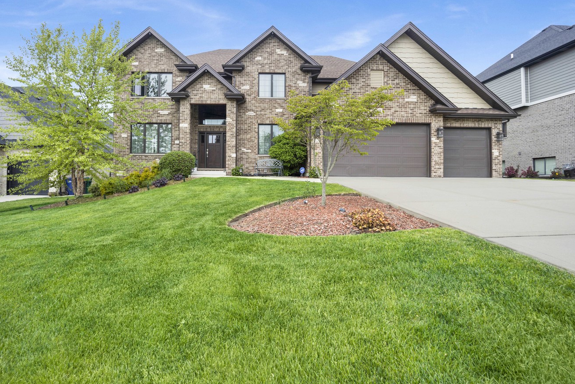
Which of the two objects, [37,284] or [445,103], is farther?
[445,103]

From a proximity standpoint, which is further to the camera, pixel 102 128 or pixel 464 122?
pixel 464 122

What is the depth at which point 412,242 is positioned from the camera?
3.89 m

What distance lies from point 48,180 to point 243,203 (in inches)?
333

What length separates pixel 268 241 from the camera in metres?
4.25

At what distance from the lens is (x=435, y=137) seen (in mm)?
14349

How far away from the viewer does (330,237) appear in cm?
432

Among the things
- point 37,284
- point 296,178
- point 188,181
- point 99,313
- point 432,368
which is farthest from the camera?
point 296,178

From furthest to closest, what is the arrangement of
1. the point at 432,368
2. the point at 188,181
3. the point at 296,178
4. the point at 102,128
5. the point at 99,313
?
the point at 296,178, the point at 188,181, the point at 102,128, the point at 99,313, the point at 432,368

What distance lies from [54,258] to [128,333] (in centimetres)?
258

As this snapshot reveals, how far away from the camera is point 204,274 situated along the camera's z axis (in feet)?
10.2

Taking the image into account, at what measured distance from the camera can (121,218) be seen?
611 centimetres

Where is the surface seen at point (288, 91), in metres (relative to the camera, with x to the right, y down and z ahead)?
(0.01, -5.65, 15.91)

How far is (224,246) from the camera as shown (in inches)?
158

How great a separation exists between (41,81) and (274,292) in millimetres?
11159

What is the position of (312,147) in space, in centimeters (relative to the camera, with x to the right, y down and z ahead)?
(57, -108, 691)

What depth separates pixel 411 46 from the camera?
15.5 metres

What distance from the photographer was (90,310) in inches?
95.3

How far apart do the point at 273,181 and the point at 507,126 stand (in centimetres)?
2054

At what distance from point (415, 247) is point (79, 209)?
839 centimetres

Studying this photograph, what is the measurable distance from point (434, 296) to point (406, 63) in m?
16.2

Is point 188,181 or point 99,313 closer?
point 99,313

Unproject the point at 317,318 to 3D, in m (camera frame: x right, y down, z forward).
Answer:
(0.22, 0.95, 2.27)
